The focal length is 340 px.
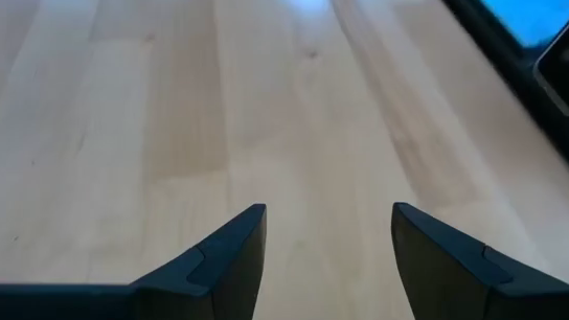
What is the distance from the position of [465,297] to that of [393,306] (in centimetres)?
8.9

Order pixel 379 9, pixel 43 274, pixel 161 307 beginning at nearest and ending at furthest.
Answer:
pixel 161 307
pixel 43 274
pixel 379 9

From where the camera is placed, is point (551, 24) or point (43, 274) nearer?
point (43, 274)

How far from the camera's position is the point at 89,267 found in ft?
0.51

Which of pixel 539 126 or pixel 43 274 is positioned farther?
pixel 539 126

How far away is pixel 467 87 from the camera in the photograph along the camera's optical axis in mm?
219

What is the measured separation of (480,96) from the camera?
0.704 ft

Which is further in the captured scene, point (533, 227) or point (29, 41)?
point (29, 41)

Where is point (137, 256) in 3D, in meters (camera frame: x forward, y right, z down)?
(0.159, -0.068, 0.045)

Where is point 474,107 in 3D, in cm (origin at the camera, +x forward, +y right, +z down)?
(20.9, 12.0, -3.3)

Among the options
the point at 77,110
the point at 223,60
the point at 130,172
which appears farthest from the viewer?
the point at 223,60

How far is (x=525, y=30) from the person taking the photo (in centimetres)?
24.6

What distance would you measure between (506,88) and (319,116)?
0.13 metres

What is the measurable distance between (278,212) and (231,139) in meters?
0.05

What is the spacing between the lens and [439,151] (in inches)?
7.49

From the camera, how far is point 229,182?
181mm

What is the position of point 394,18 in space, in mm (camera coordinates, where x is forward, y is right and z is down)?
(262, 87, -111)

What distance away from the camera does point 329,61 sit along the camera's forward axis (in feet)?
0.77

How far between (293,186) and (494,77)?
0.527ft

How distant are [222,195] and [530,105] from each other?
0.20m

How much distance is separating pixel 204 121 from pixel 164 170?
0.04 metres

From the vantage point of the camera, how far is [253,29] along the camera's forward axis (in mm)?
255

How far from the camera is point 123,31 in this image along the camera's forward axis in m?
0.26
